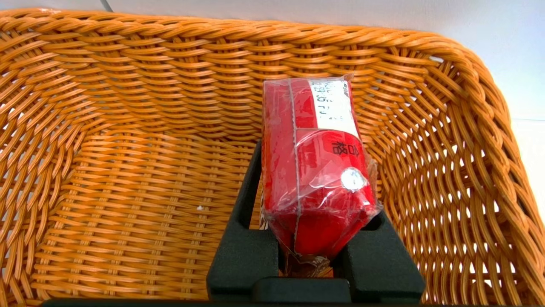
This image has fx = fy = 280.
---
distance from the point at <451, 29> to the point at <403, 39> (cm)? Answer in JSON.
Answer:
{"answer_cm": 4.6}
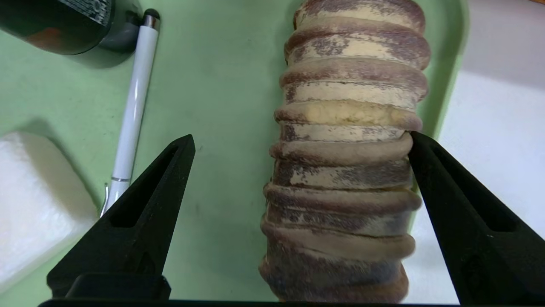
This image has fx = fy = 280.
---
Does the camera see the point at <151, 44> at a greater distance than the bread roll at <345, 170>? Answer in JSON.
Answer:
{"answer": true}
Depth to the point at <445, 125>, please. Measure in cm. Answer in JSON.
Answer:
{"answer_cm": 15.7}
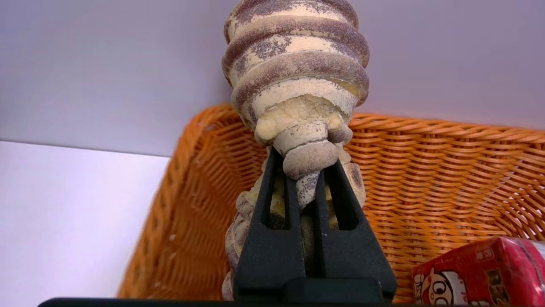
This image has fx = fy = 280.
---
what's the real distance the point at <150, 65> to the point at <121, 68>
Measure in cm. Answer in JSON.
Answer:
{"answer_cm": 2.7}
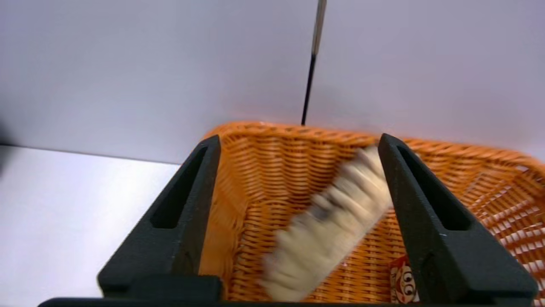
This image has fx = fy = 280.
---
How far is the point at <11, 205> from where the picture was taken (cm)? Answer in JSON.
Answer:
{"answer_cm": 31.9}
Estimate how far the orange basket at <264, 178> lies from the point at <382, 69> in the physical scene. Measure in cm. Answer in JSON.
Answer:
{"answer_cm": 17.0}
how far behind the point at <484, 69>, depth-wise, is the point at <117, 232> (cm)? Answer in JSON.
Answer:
{"answer_cm": 8.1}
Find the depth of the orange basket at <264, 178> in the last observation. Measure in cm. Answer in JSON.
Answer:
{"answer_cm": 32.4}
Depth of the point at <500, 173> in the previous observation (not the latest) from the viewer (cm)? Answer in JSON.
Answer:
{"answer_cm": 23.5}
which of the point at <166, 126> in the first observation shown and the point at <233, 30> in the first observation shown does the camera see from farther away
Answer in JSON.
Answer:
{"answer": "point at <166, 126> in the first observation shown"}
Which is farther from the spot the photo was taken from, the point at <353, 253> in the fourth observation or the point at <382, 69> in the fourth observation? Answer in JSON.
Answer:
{"answer": "point at <353, 253> in the fourth observation"}
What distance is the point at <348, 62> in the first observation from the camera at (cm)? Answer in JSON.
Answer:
{"answer_cm": 18.3}
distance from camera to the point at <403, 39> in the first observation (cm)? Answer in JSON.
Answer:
{"answer_cm": 16.8}
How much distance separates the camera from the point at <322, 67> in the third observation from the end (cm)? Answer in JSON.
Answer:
{"answer_cm": 10.4}
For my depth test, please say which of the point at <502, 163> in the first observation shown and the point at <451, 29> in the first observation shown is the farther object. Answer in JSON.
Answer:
{"answer": "point at <451, 29> in the first observation shown"}
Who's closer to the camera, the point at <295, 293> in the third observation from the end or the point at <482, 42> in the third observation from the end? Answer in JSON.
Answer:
{"answer": "point at <295, 293> in the third observation from the end"}
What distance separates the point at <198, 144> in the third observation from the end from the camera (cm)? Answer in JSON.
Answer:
{"answer_cm": 15.2}
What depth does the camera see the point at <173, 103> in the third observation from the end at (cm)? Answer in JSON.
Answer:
{"answer_cm": 15.2}
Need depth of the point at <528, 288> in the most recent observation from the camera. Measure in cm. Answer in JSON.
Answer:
{"answer_cm": 6.4}
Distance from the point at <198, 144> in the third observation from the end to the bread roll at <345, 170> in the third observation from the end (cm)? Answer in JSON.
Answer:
{"answer_cm": 8.5}
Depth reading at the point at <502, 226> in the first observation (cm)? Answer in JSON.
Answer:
{"answer_cm": 13.1}
